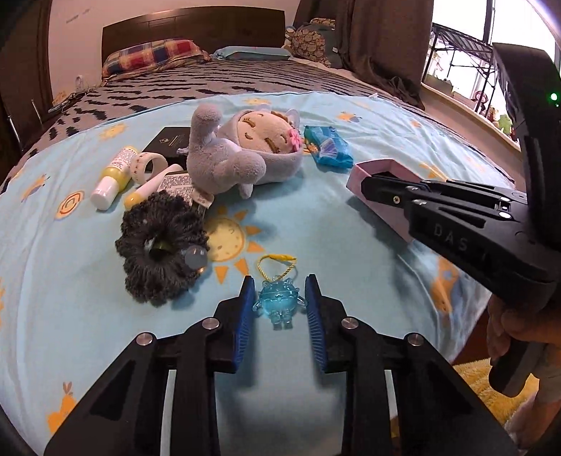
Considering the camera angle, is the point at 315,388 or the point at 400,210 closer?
the point at 315,388

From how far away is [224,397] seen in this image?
0.085 metres

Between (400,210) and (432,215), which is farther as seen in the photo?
(400,210)

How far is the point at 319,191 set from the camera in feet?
0.651

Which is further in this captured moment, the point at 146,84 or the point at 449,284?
the point at 146,84

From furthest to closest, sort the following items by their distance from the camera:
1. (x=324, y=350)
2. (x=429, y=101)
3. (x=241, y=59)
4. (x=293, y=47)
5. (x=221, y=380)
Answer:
(x=293, y=47)
(x=241, y=59)
(x=429, y=101)
(x=221, y=380)
(x=324, y=350)

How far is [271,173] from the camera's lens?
0.572 ft

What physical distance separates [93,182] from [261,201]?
208 mm

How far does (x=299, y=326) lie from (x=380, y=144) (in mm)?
277

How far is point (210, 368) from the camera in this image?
0.199 feet

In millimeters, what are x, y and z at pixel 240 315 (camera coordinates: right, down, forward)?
(-17, 37, 88)

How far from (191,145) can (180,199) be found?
0.043 m

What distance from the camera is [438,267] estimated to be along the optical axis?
0.469ft

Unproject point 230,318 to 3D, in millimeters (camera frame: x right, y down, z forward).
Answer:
(-21, 38, 86)

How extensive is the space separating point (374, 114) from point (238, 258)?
0.468 m

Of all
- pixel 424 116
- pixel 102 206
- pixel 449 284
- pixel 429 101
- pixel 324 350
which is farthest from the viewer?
pixel 429 101

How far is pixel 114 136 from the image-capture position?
276 millimetres

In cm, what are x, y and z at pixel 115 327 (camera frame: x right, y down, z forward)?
(-10.1, 6.1, 9.7)

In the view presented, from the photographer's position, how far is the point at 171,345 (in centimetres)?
6.9

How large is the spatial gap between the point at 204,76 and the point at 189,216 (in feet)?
2.691

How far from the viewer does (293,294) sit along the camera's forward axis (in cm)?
12.3

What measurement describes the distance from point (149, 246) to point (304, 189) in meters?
0.137

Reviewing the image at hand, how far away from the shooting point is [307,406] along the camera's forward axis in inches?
3.41
